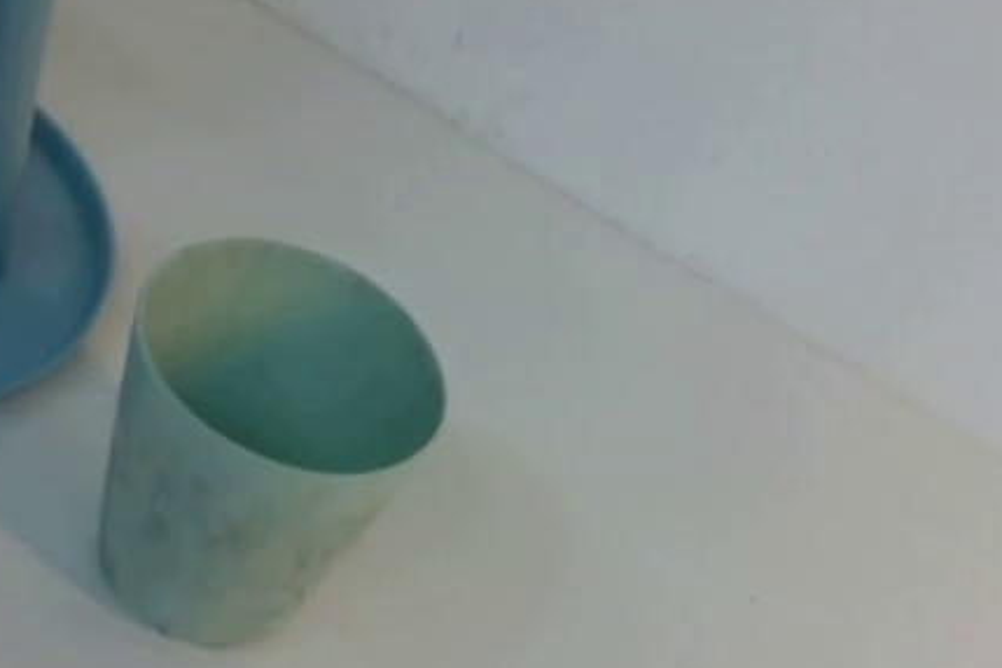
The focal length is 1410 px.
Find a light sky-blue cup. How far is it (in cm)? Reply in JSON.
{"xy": [279, 409], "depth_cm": 39.0}
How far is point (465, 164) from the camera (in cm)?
59.7
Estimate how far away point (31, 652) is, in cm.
35.9
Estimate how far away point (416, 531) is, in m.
0.44
